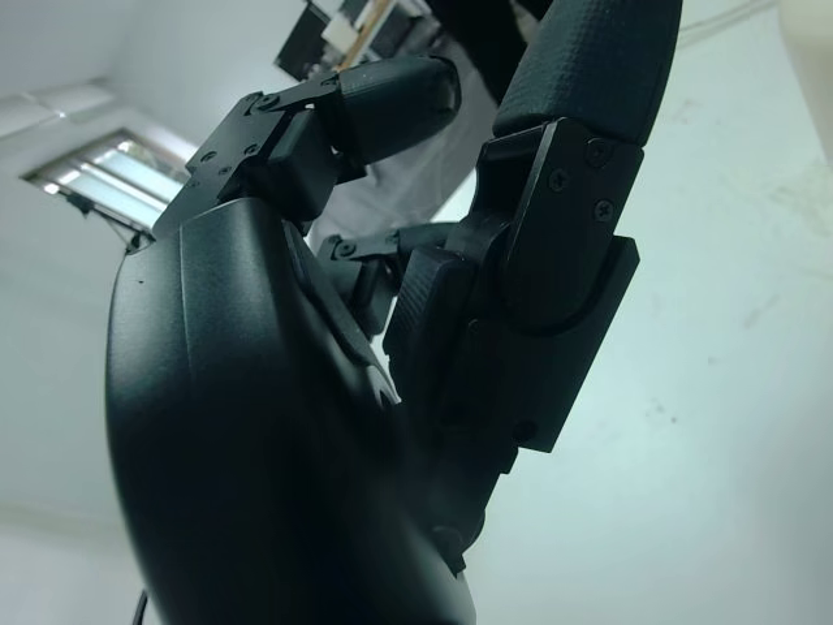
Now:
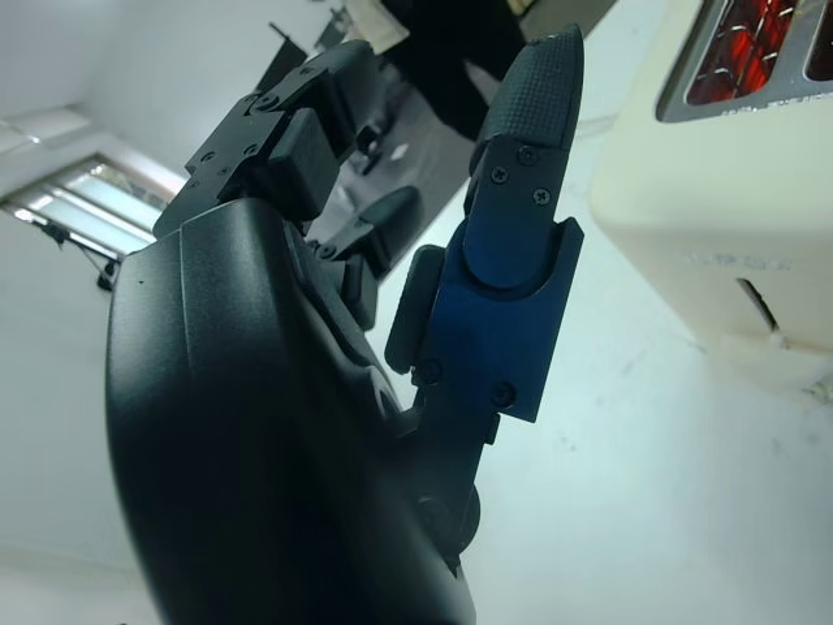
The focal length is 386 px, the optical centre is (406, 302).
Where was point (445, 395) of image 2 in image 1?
moved
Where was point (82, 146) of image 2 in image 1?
[108, 121]
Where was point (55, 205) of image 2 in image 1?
[82, 179]
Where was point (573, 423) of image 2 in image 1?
[672, 388]
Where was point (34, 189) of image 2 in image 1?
[62, 164]
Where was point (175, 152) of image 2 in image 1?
[200, 128]
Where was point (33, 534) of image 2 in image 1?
[60, 499]
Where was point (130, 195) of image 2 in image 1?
[157, 172]
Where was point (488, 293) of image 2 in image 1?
moved
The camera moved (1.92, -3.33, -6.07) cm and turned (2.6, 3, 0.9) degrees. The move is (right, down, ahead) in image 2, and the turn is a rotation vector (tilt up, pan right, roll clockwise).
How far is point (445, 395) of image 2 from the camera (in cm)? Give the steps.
In image 1: it moved, so can't triangulate
Depth by eye ≈ 7.6 cm
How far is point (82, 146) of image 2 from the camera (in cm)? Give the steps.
In image 1: (108, 121)
Lens distortion: small
With the camera's turn undone = (108, 121) rotated by (-2.6, -3, -0.9) degrees = (78, 140)
Shift in y = 140 - 146 = -6 px, too small to triangulate
Depth by eye ≈ 359.3 cm
